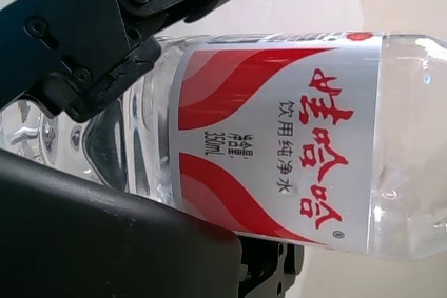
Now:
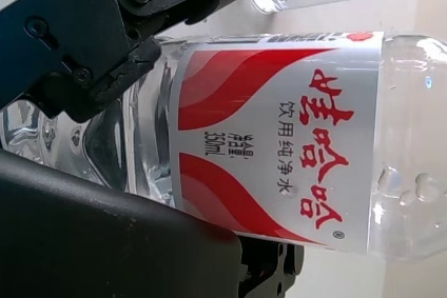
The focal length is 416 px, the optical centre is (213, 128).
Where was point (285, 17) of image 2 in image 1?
hidden
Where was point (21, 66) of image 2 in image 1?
on the gripper
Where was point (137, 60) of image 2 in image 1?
on the gripper
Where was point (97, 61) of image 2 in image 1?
on the gripper
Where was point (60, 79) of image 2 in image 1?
on the gripper
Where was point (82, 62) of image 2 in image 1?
on the gripper
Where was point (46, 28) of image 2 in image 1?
on the gripper
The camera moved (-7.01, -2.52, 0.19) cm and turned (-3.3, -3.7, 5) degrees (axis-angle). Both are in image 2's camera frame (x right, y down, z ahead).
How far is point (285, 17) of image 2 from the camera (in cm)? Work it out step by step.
Match in image 1: hidden, so can't triangulate
Depth by eye ~ 34.2 cm
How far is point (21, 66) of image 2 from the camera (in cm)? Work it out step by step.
Match in image 1: it moves with the camera, so can't triangulate
Depth by eye ~ 7.2 cm
